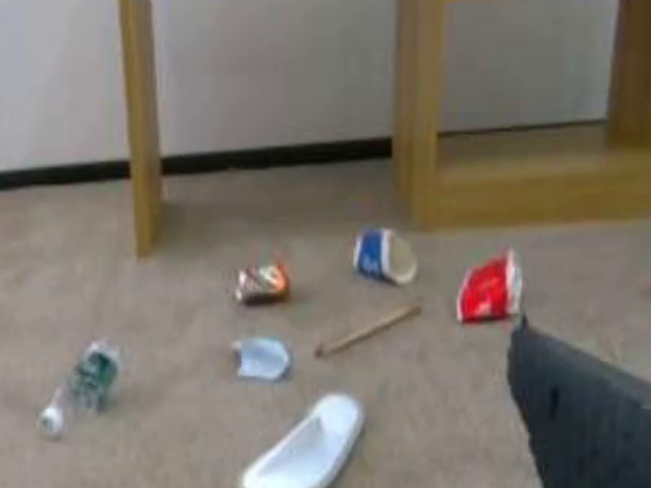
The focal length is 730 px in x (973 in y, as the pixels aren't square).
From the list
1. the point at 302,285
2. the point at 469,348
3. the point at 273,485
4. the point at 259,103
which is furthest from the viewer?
the point at 259,103

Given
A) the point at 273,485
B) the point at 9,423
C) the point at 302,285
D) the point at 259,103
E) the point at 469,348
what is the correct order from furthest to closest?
the point at 259,103, the point at 302,285, the point at 469,348, the point at 9,423, the point at 273,485

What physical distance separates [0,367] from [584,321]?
3.267 ft

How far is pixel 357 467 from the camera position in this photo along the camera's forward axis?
38.12 inches

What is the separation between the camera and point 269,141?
222.6 centimetres

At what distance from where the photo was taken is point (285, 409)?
1.088 meters

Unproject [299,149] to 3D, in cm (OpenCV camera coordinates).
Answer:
(-8.1, -20.6, 224.0)

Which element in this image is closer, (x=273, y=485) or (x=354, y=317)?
(x=273, y=485)

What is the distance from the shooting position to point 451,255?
5.218ft

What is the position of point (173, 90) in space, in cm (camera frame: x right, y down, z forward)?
(-44.4, -34.1, 216.7)

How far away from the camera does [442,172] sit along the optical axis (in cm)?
175.8

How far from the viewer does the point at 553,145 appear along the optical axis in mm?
1922

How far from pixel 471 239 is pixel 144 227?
0.712 meters

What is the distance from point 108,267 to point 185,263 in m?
0.177

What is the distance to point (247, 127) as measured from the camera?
2.211 metres

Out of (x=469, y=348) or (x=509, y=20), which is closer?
(x=469, y=348)

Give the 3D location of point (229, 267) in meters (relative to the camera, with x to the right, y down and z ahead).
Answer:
(-0.204, 0.039, 1.571)

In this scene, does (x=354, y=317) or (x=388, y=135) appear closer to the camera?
(x=354, y=317)

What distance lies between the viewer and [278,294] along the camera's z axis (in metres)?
1.395

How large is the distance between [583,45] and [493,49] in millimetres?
242

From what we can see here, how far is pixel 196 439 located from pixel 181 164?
1.278 m

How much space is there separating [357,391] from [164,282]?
0.537 metres

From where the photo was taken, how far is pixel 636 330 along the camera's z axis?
1.301 metres
